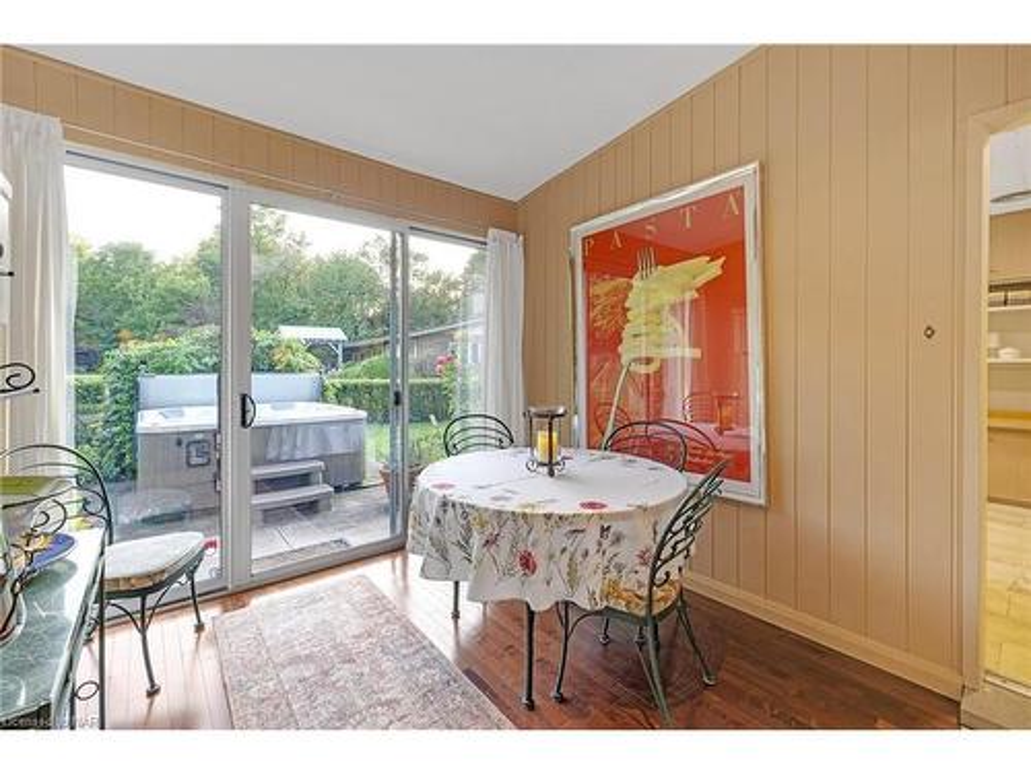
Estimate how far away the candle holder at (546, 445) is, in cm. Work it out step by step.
Edge pixels: (553, 406), (549, 476)
Actual size ~ 30.8 cm
Size in the image = sqrt((553 - 549)**2 + (476 - 406)**2) = 70 px
Focal length ~ 480 px
Distance = focal length * actual size / size in the image = 480 * 30.8 / 70 = 211.2 cm
